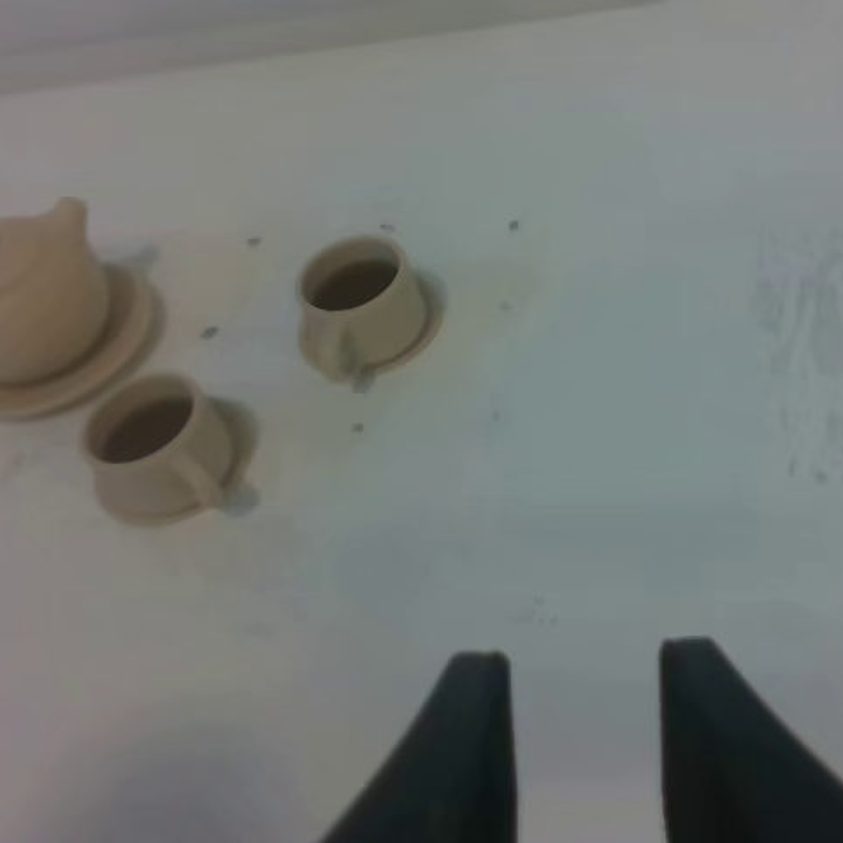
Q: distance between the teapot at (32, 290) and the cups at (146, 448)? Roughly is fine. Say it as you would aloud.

four inches

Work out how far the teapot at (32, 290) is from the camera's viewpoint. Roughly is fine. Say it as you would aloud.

twenty-one inches

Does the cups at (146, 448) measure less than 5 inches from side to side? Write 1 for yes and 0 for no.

1

